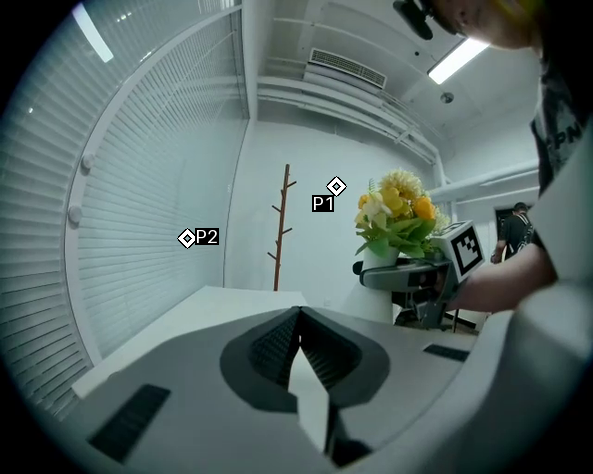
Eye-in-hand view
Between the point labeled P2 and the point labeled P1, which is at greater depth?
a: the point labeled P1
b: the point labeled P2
a
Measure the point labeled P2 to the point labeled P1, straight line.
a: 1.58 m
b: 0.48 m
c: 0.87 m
a
